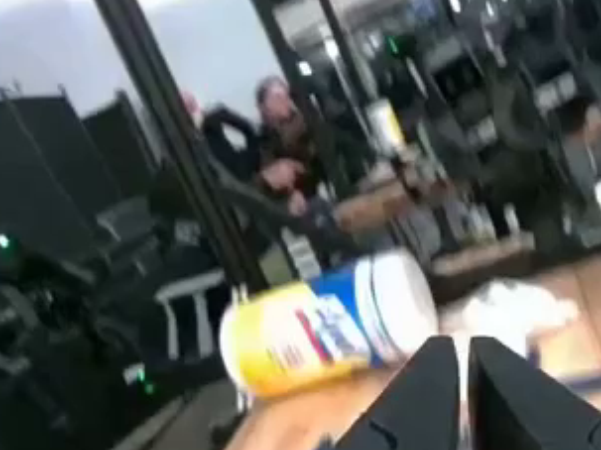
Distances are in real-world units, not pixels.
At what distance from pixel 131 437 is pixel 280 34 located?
2.16 metres

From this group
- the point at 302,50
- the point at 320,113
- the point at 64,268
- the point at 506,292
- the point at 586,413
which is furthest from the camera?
the point at 302,50

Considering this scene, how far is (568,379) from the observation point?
1.529 ft

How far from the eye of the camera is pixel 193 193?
794mm

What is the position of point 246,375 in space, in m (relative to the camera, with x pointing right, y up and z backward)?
(-0.053, -0.157, -0.682)

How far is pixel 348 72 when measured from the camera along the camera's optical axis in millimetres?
3004

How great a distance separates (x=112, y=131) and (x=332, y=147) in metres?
2.00

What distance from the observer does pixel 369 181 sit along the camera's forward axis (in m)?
2.00

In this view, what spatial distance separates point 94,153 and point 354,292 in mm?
3377

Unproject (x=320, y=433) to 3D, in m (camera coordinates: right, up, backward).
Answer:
(0.019, -0.190, -0.586)

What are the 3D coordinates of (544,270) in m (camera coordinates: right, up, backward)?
(0.280, -0.052, -0.710)

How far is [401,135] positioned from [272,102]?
0.60 metres

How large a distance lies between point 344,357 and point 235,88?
3.02 m

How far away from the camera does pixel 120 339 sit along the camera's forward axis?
2.926 ft

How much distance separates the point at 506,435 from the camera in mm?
77

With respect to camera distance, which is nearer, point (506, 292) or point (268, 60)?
point (506, 292)

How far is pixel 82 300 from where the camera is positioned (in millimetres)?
885

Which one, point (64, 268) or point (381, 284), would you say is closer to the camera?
point (381, 284)

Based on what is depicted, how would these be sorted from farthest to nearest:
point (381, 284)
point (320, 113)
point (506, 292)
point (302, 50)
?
point (302, 50) > point (320, 113) > point (381, 284) > point (506, 292)

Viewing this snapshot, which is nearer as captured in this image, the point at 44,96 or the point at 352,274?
the point at 352,274

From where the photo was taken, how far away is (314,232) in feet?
2.54

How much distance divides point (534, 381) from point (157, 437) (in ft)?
11.15

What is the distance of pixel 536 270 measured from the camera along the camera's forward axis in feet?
2.34
